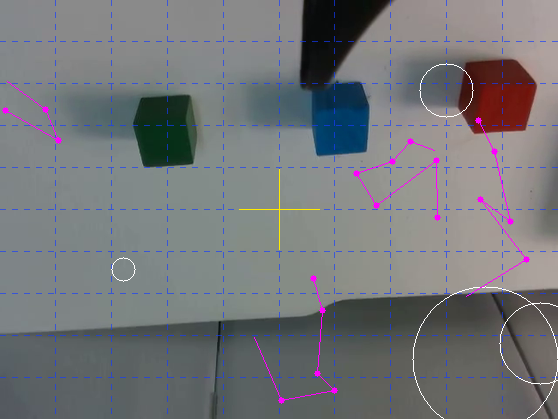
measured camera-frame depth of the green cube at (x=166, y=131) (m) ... 0.486
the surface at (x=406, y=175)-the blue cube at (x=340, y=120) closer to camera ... blue cube at (x=340, y=120)
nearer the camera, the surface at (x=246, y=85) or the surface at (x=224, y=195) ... surface at (x=246, y=85)
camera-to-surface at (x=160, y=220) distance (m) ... 0.618
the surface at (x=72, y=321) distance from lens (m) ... 0.721
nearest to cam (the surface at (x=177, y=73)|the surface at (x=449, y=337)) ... surface at (x=177, y=73)
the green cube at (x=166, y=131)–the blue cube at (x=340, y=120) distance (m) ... 0.160
